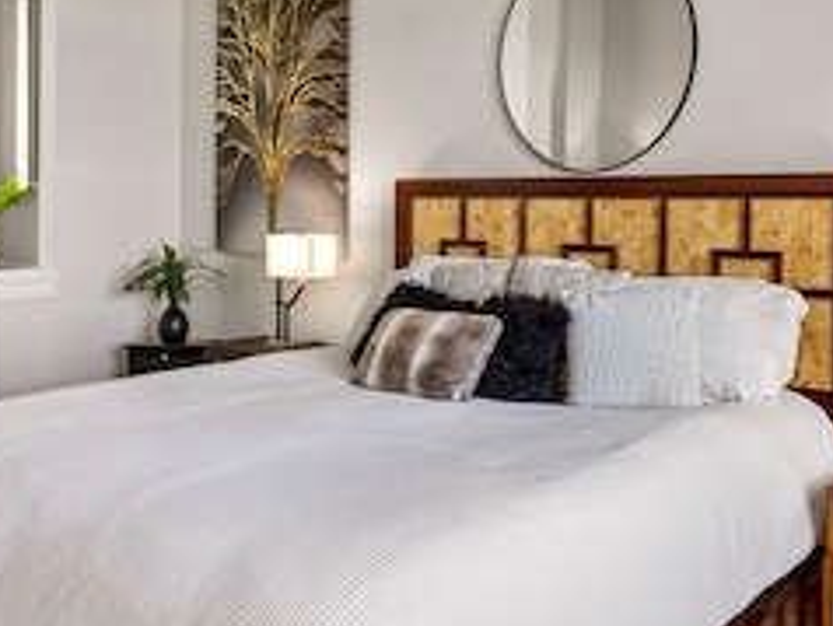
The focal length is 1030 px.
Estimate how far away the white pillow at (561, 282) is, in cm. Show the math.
Edge pixels: (509, 272), (630, 281)
Physical size ≈ 36.8 cm
Size in the image = √((630 - 509)² + (281 - 272)²) = 121 px
Distance from the camera = focal length × physical size / size in the image = 1030 × 36.8 / 121 = 313.3 cm
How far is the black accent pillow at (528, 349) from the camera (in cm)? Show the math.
Edge pixels: (521, 294), (521, 403)
Physical size ≈ 30.2 cm
Size in the image = 403 - 294 = 109 px
Distance from the camera = focal length × physical size / size in the image = 1030 × 30.2 / 109 = 285.4 cm
